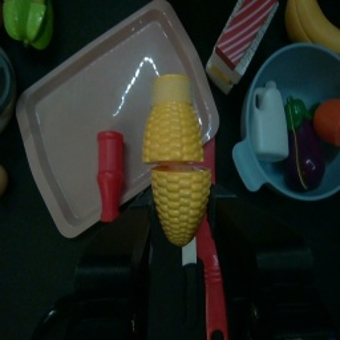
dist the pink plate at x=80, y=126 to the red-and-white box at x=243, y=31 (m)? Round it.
It comes to 0.22 meters.
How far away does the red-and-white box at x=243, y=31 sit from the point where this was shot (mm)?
It's roughly 225 millimeters from the lens.
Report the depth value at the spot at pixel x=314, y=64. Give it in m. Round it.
Somewhere near 0.24 meters.
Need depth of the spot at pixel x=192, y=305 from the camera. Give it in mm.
That's 244 millimeters.
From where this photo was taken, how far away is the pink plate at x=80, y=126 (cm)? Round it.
It's 27 centimeters away.
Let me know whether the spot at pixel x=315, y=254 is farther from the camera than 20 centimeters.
yes
